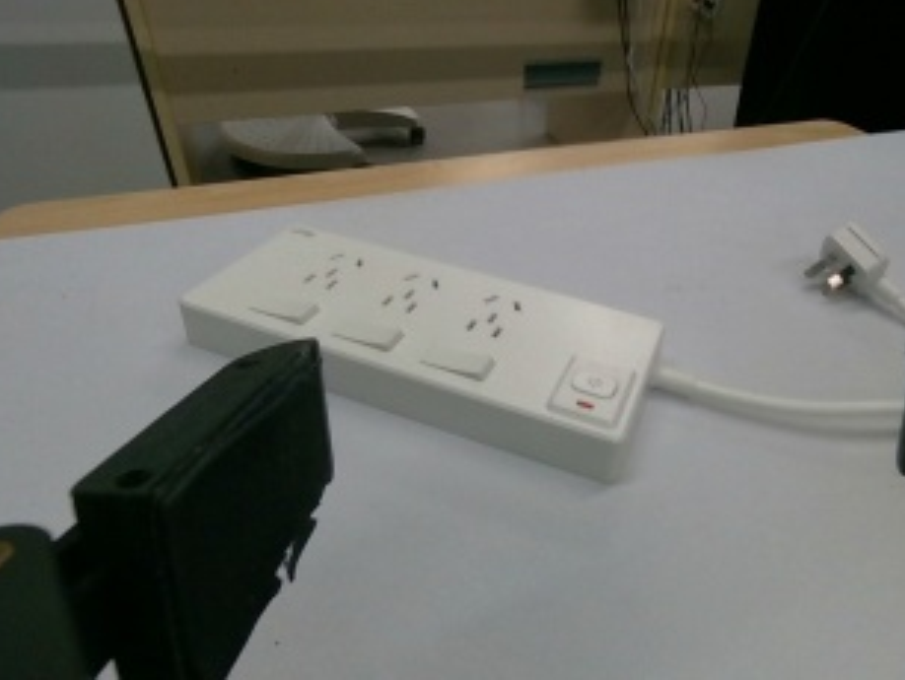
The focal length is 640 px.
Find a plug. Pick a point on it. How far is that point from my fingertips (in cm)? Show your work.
Where the fingertips would meet: pixel (602, 368), depth ≈ 11.4 cm
Plug: pixel (850, 267), depth ≈ 37.7 cm
Forward = object depth − fingertip depth = 37.7 − 11.4 = 26.3 cm
Right of the fingertips ≈ 16.9 cm
Down from the fingertips ≈ -4.2 cm
Straight-line distance = √(forward² + right² + down²) = √(26.3² + 16.9² + (-4.2)²) = 31.5 cm
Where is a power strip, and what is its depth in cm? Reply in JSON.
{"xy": [510, 362], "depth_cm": 27.8}
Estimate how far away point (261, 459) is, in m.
0.074
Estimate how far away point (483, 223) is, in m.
0.431
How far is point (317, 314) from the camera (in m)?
0.294
